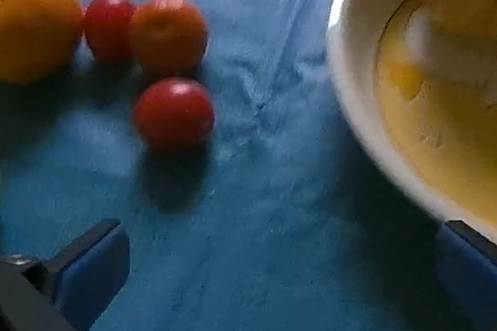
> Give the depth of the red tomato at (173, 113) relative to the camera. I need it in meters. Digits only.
0.232
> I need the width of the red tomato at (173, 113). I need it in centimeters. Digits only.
3.5
